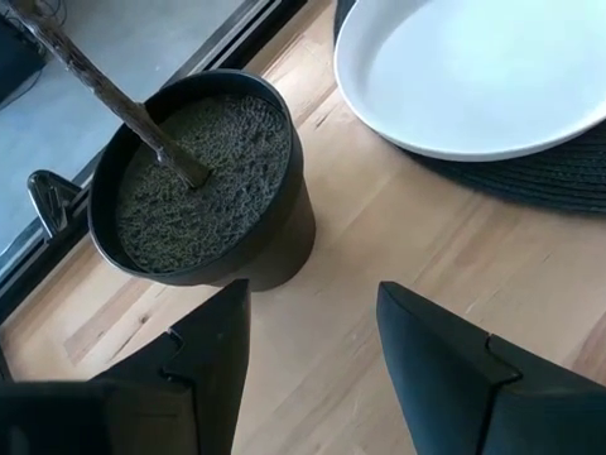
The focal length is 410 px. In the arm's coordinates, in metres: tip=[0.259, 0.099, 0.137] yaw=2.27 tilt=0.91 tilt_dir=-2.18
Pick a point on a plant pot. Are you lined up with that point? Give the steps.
Plant pot: pixel (265, 258)
Going straight down, the gripper lands at: (386, 384)
Gap right in the picture ≈ -0.046 m
Gap up in the picture ≈ 0.054 m
Picture right, in the arm's axes = (cos(yaw), sin(yaw)) = (cos(2.27), sin(2.27)) = (-0.644, 0.765)
Picture up, in the arm's axes = (-sin(yaw), cos(yaw)) = (-0.765, -0.644)
Move = gap right * picture right + gap up * picture up = -0.046 * (-0.644, 0.765) + 0.054 * (-0.765, -0.644) = (-0.012, -0.070) m
Goal = tip + move = (0.259, 0.099) + (-0.012, -0.070) = (0.247, 0.029) m
Distance to move = sqrt((-0.012)^2 + (-0.070)^2) = 0.071 m
Lined up (within 0.02 m)? 0.071 >= 0.02, so no
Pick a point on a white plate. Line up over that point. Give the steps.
White plate: pixel (479, 80)
Going straight down, the gripper lands at: (386, 384)
Gap right in the picture ≈ 0.087 m
Gap up in the picture ≈ 0.183 m
Picture right, in the arm's axes = (cos(yaw), sin(yaw)) = (cos(2.27), sin(2.27)) = (-0.644, 0.765)
Picture up, in the arm's axes = (-sin(yaw), cos(yaw)) = (-0.765, -0.644)
Move = gap right * picture right + gap up * picture up = 0.087 * (-0.644, 0.765) + 0.183 * (-0.765, -0.644) = (-0.196, -0.051) m
Goal = tip + move = (0.259, 0.099) + (-0.196, -0.051) = (0.063, 0.048) m
Distance to move = sqrt((-0.196)^2 + (-0.051)^2) = 0.203 m
Lined up before the move (within 0.02 m)? 0.203 >= 0.02, so no
